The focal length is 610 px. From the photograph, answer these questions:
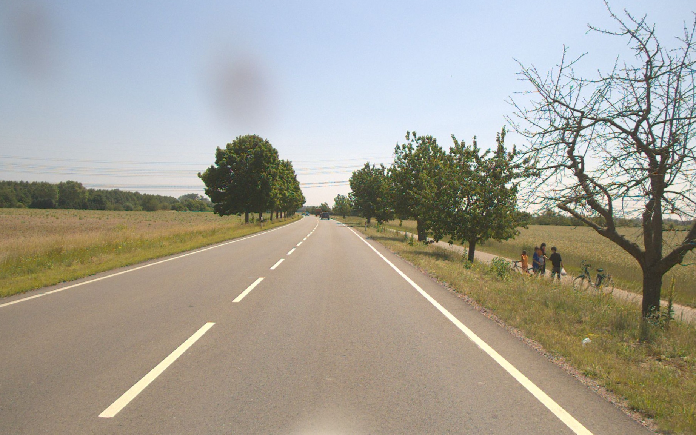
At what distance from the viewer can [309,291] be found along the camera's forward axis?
1207cm

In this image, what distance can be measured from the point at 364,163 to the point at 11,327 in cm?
6932

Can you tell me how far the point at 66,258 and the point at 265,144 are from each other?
50.6 metres

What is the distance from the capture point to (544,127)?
1245cm

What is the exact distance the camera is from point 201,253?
2214 centimetres

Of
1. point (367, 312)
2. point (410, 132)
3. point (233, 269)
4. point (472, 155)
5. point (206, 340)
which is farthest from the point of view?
point (410, 132)

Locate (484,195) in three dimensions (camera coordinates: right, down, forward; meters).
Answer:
(5.47, -0.83, 24.43)

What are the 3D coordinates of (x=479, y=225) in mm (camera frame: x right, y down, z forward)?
(5292, 321, 24432)

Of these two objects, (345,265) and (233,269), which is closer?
(233,269)

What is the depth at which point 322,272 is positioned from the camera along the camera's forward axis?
51.3 ft

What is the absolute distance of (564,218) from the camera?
13.9 meters

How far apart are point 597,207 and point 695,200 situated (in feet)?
6.34

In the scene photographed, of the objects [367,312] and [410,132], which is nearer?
[367,312]

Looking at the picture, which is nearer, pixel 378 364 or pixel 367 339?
pixel 378 364

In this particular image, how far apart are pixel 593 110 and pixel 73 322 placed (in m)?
9.39

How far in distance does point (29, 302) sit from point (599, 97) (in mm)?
10419

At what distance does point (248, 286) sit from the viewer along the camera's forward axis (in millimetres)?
12609

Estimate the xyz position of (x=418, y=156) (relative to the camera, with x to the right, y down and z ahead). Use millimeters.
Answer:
(4515, -3725, 39176)

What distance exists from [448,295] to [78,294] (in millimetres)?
6803

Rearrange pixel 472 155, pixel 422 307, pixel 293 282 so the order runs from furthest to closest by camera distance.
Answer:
1. pixel 472 155
2. pixel 293 282
3. pixel 422 307

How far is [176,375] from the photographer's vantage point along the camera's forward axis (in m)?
5.70

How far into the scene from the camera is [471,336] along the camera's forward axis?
771 cm

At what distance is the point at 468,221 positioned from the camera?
25945 millimetres
